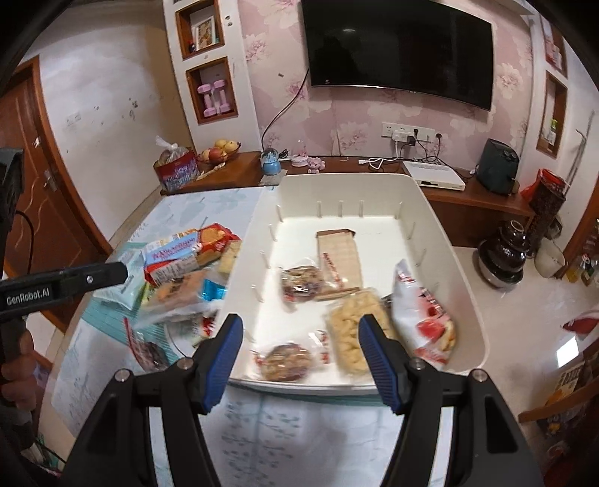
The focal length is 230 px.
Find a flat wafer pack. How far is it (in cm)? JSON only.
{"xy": [339, 259], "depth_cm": 31.9}
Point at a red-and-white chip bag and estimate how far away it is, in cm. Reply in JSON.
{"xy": [425, 318], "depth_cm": 18.9}
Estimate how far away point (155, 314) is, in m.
0.231
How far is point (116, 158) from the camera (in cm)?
146.7
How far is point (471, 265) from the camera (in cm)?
107.0
